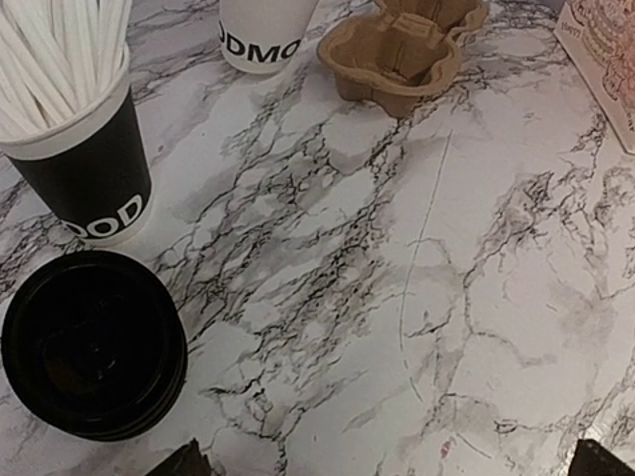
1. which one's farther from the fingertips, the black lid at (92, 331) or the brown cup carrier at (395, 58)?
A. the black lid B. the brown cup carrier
B. the brown cup carrier
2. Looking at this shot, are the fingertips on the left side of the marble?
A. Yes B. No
A. Yes
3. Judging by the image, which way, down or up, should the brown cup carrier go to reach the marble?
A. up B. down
B. down
